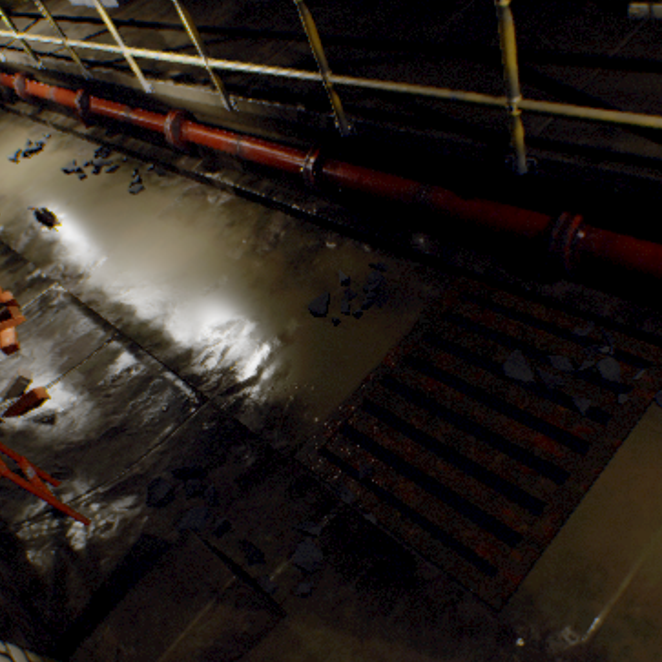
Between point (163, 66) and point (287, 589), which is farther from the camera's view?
point (163, 66)

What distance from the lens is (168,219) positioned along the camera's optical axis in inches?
225

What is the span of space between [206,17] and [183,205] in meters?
1.76

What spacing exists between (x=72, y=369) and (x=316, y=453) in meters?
2.21

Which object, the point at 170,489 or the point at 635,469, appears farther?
the point at 170,489

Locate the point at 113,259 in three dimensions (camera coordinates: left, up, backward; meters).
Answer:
(2.02, 0.63, -5.59)

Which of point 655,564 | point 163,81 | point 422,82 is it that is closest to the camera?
point 655,564

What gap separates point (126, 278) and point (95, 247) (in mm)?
813

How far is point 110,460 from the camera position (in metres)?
3.60

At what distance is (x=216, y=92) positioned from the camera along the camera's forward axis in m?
4.66

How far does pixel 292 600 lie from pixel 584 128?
104 inches

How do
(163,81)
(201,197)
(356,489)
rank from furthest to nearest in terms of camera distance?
(201,197), (163,81), (356,489)

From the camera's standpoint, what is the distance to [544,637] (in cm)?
233

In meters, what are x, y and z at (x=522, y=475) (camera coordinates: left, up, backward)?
(-0.95, -0.72, -2.81)

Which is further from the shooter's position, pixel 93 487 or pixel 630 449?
pixel 93 487

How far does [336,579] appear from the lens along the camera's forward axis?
8.73ft

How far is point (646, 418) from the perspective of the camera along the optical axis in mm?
2824

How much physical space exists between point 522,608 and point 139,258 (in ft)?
14.4

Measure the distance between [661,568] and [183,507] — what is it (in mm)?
2384

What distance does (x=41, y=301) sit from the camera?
17.3 feet

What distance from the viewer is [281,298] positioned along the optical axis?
14.4 feet

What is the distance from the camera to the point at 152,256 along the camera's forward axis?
5.40m

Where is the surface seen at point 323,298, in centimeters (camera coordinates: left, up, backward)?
(5, 21, -417)
